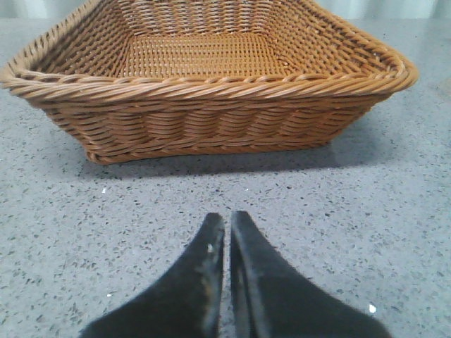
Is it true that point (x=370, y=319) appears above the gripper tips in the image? No.
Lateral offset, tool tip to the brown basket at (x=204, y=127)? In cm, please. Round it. Roughly 1 cm left for the brown basket at (x=204, y=127).
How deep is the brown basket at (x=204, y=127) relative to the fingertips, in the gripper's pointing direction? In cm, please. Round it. Roughly 11 cm.
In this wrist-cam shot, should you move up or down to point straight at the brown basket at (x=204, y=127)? Go up to aim at the brown basket at (x=204, y=127).
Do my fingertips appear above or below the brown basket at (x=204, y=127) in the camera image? The fingertips appear below the brown basket at (x=204, y=127) in the camera image.
